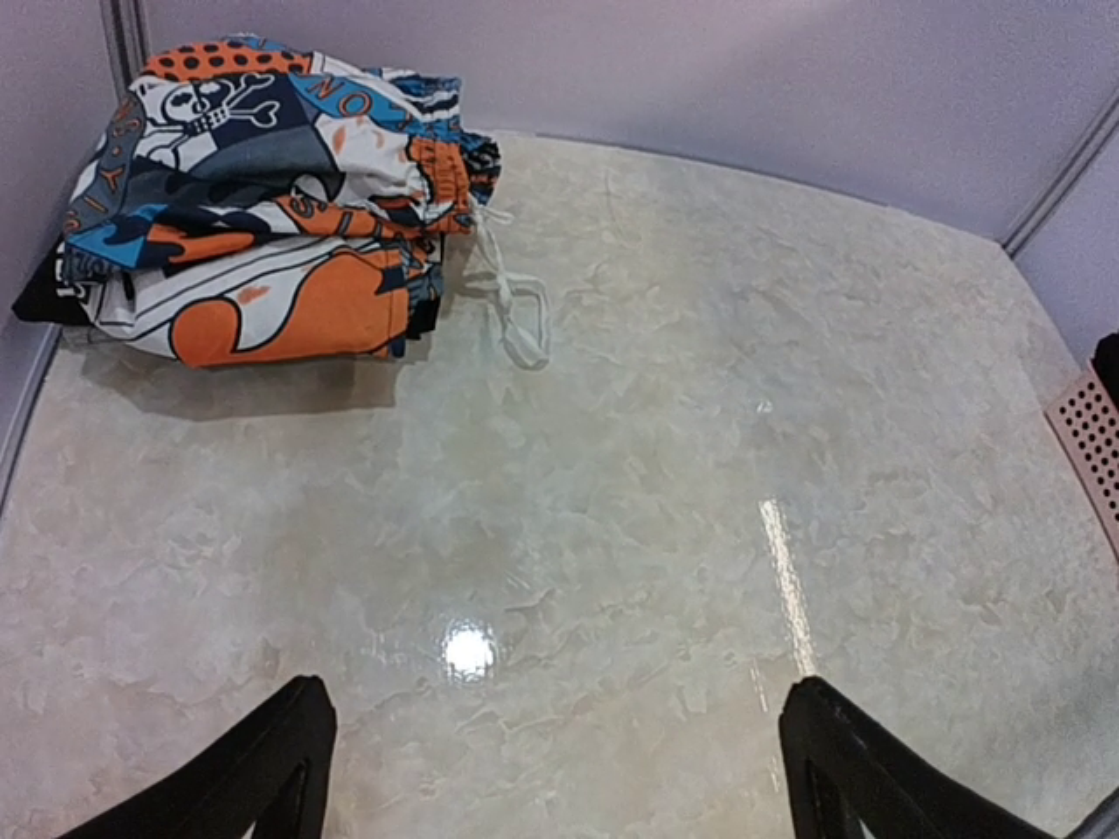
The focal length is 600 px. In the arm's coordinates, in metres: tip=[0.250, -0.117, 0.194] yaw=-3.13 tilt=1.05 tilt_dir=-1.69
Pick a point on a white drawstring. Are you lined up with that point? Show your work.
White drawstring: pixel (530, 350)
Where the gripper would land, going straight down: (460, 746)
Offset right in the picture ≈ 0.028 m
Offset up in the picture ≈ 0.243 m
Picture right, in the arm's axes = (cos(yaw), sin(yaw)) = (cos(-3.13), sin(-3.13)) = (-1.000, -0.012)
Picture up, in the arm's axes = (-sin(yaw), cos(yaw)) = (0.012, -1.000)
Move = offset right · picture right + offset up · picture up = 0.028 · (-1.000, -0.012) + 0.243 · (0.012, -1.000) = (-0.025, -0.243) m
Target = tip + move = (0.250, -0.117) + (-0.025, -0.243) = (0.225, -0.360) m
Distance to move = √((-0.025)² + (-0.243)²) = 0.244 m
Lined up (within 0.02 m)? 0.244 ≥ 0.02, so no
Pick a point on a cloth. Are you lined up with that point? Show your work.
Cloth: pixel (270, 193)
Where the gripper would land, going straight down: (460, 746)
Offset right in the picture ≈ -0.138 m
Offset up in the picture ≈ 0.249 m
Picture right, in the arm's axes = (cos(yaw), sin(yaw)) = (cos(-3.13), sin(-3.13)) = (-1.000, -0.012)
Picture up, in the arm's axes = (-sin(yaw), cos(yaw)) = (0.012, -1.000)
Move = offset right · picture right + offset up · picture up = -0.138 · (-1.000, -0.012) + 0.249 · (0.012, -1.000) = (0.141, -0.247) m
Target = tip + move = (0.250, -0.117) + (0.141, -0.247) = (0.391, -0.364) m
Distance to move = √(0.141² + (-0.247)²) = 0.284 m
Lined up (within 0.02 m)? 0.284 ≥ 0.02, so no
